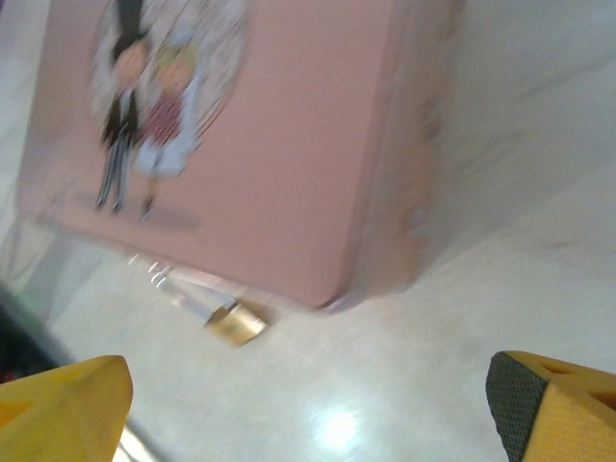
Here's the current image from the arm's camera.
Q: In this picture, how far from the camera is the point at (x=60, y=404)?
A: 6.9 cm
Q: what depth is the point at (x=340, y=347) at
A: 21.6 cm
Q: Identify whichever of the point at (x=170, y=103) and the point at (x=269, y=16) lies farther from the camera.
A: the point at (x=170, y=103)
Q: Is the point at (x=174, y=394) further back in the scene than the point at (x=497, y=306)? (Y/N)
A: Y
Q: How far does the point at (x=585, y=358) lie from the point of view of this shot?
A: 16.0 cm
